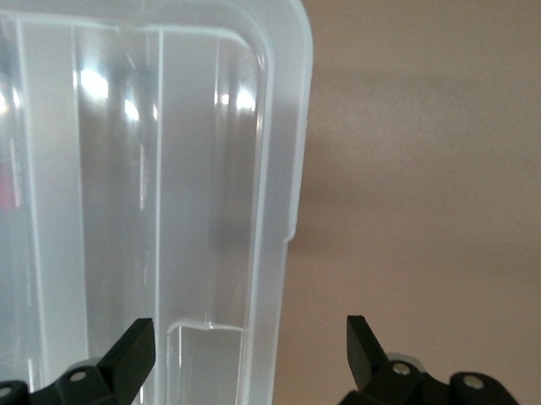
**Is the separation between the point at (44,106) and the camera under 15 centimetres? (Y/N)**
N

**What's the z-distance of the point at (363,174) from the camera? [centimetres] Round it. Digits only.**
31

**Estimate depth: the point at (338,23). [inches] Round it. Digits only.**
11

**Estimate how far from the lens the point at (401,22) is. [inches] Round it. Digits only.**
11

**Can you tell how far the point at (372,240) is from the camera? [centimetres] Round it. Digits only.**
32

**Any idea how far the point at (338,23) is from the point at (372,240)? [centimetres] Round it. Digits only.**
20

